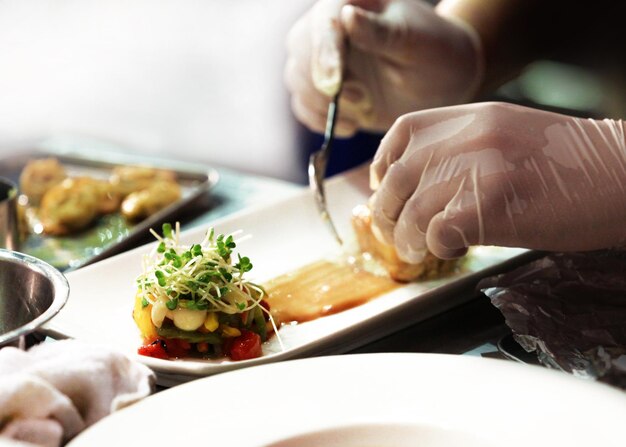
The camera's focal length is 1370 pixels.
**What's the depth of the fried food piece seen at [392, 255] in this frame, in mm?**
Around 875 mm.

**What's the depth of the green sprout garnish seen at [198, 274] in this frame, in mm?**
Around 760 mm.

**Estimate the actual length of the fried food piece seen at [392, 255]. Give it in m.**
Around 0.063 m.

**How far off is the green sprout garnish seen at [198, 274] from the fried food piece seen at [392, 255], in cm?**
Around 16.3 cm.

